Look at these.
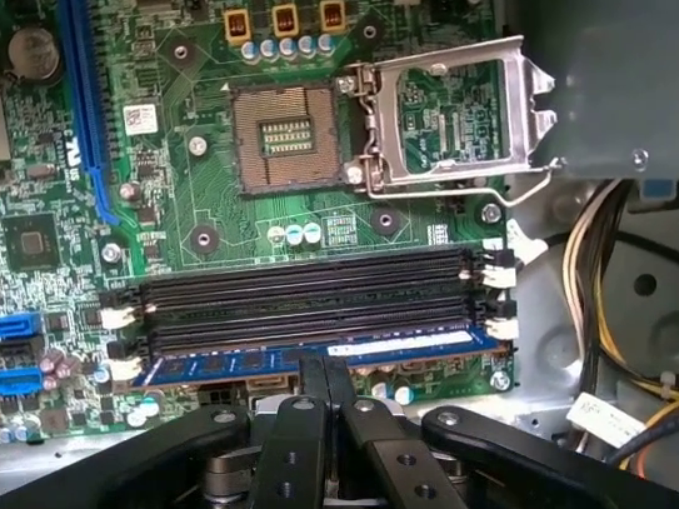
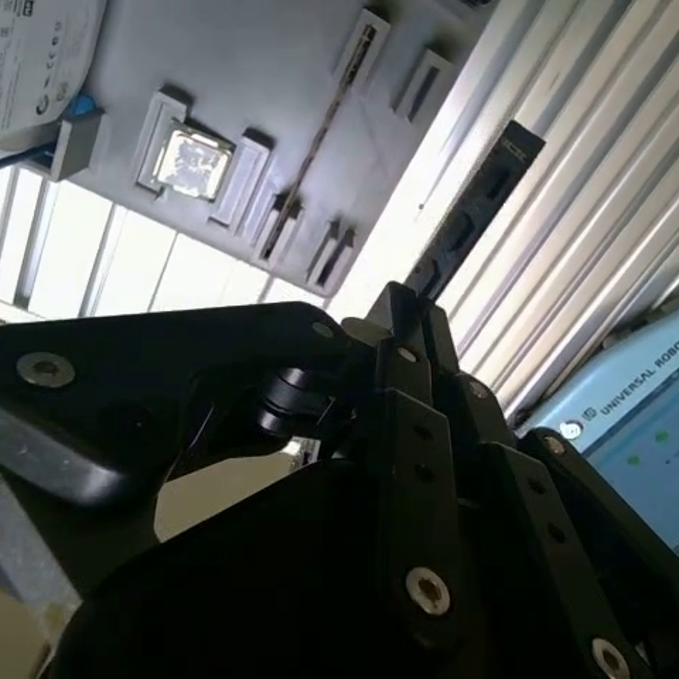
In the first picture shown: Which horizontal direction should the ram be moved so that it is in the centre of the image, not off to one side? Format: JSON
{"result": "right"}
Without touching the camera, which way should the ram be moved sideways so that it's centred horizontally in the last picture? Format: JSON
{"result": "left"}
